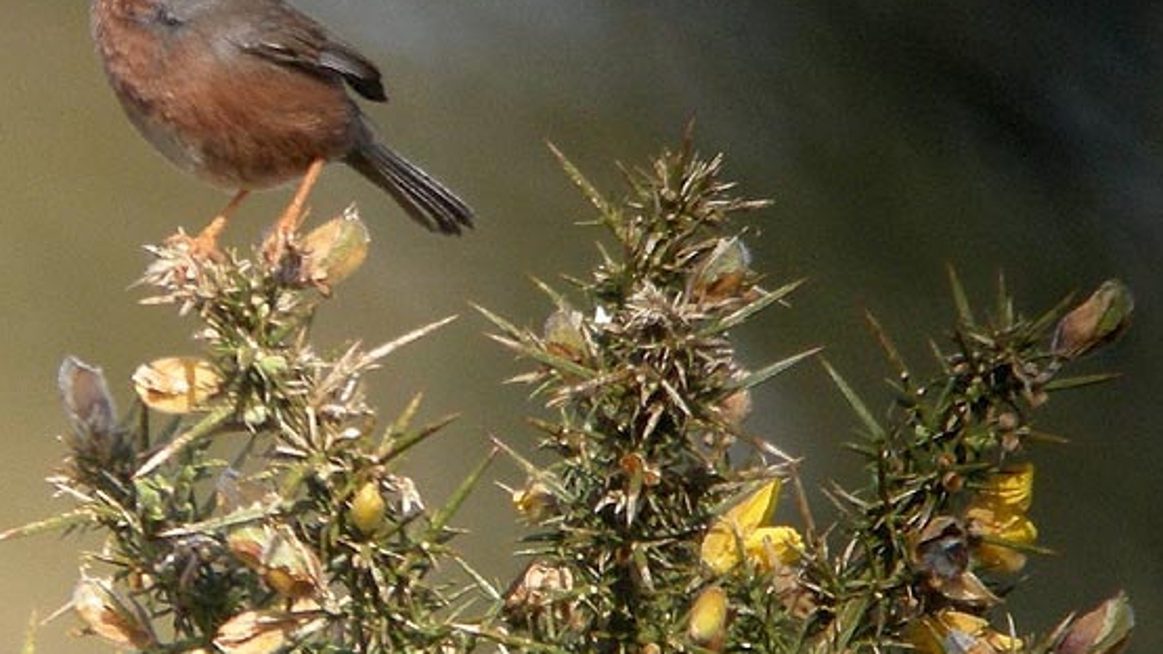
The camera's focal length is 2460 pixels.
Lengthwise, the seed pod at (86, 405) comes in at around 1.8 centimeters.
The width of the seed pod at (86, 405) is 0.9 centimeters.
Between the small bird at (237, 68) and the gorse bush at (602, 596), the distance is 22.7 centimeters.
